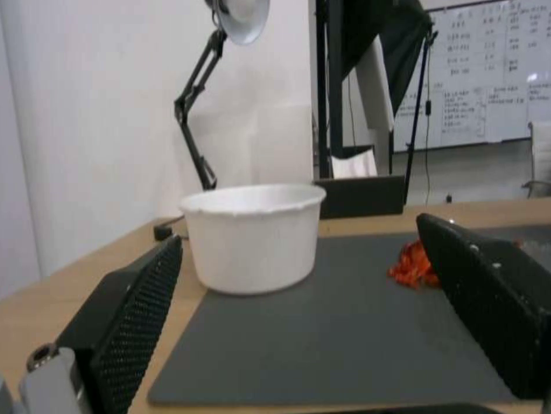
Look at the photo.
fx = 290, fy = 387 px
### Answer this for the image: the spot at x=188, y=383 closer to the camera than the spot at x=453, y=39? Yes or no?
yes

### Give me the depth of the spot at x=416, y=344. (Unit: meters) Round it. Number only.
0.29

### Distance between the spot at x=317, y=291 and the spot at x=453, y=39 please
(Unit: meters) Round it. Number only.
2.66

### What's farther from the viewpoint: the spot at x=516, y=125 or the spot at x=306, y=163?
spot at x=516, y=125

